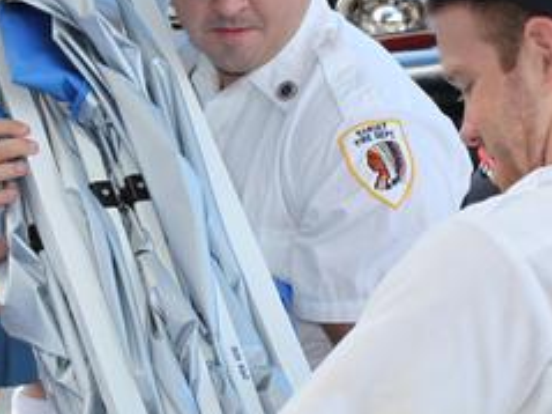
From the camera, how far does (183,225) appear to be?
8.66 ft

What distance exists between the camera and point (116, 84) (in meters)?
2.71

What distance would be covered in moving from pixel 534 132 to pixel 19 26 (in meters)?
0.93

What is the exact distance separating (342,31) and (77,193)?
751 mm

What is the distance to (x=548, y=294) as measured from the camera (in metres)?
1.85

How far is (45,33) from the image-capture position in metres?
2.75

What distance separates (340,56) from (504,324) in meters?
1.37

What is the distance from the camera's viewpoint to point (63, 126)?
2.72 meters

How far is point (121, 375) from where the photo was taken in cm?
253

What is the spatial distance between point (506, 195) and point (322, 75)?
1199 millimetres

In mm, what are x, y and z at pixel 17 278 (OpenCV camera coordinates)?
(-353, 98, 2603)

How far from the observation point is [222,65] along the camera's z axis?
10.4 feet

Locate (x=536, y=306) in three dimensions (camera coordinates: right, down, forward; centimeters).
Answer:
(25, 9, 184)

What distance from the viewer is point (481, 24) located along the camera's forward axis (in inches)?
83.3

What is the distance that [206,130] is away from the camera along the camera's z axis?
279 cm

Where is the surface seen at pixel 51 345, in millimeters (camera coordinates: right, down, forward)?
(-304, 188, 2591)
